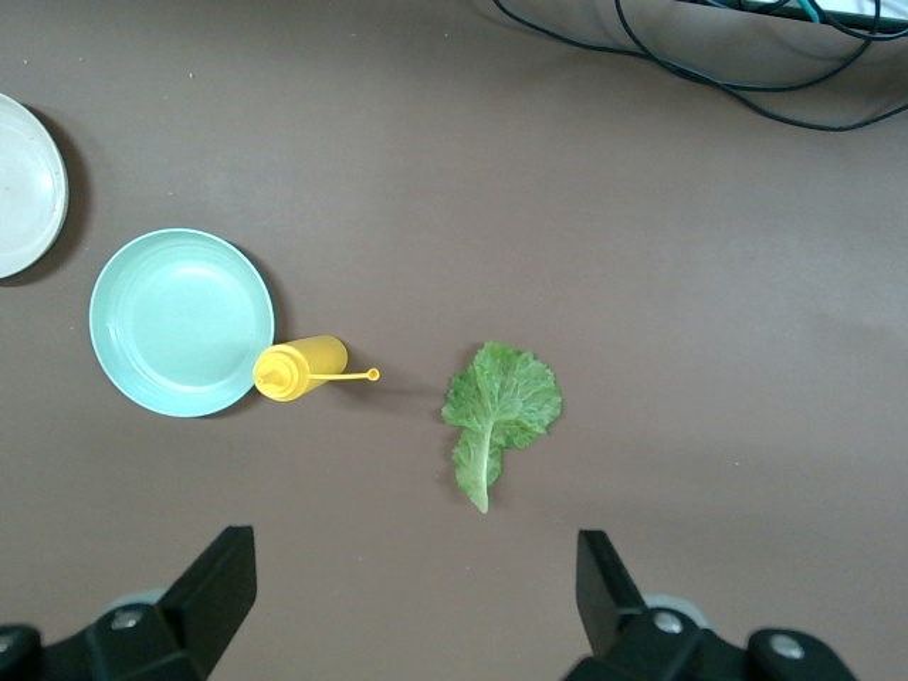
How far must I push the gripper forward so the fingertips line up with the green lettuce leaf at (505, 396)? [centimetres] 41.2 cm
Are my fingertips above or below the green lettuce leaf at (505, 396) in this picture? Below
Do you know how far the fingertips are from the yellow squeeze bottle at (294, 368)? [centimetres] 31.0 cm
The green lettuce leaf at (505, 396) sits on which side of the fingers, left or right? Right
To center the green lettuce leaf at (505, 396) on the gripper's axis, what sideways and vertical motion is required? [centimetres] Right by 6.5 cm and down by 4.4 cm
